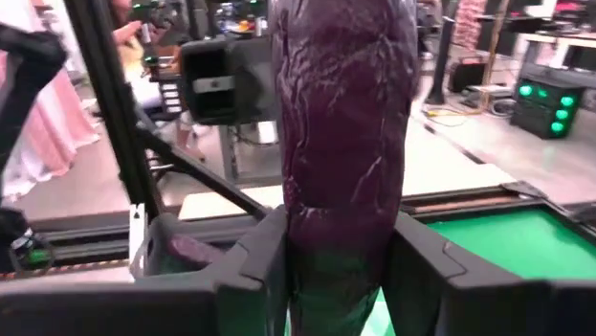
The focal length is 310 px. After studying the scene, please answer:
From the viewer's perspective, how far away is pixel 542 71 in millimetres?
2979

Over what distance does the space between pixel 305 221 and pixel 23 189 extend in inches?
147.69

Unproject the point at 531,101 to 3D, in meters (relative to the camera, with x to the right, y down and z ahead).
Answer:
(2.216, -0.627, 2.939)

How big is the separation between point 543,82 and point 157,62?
3.24 meters

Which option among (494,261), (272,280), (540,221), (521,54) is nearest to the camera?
(272,280)

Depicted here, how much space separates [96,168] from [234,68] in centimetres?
350.1

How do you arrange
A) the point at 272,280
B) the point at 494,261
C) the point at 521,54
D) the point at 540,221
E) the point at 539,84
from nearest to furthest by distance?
the point at 272,280
the point at 494,261
the point at 540,221
the point at 539,84
the point at 521,54

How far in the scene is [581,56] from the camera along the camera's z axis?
2.76 metres

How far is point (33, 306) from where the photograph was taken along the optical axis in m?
0.04

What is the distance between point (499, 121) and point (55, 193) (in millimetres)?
4387

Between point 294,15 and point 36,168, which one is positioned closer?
point 294,15

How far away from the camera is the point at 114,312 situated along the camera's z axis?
36mm

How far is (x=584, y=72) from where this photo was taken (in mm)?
2733

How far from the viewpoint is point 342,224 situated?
83mm

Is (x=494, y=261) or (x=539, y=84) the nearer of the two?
(x=494, y=261)

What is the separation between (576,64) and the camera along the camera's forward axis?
2.81 meters

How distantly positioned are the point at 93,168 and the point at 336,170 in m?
3.68

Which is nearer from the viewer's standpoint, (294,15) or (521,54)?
(294,15)

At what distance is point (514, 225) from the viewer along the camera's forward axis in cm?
57.8

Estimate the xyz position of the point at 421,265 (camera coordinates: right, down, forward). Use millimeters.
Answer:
(27, 22, 69)

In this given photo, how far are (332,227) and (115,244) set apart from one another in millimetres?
609

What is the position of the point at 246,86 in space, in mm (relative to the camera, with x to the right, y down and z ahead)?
(-39, -61, 233)

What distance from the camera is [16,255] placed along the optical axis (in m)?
0.52
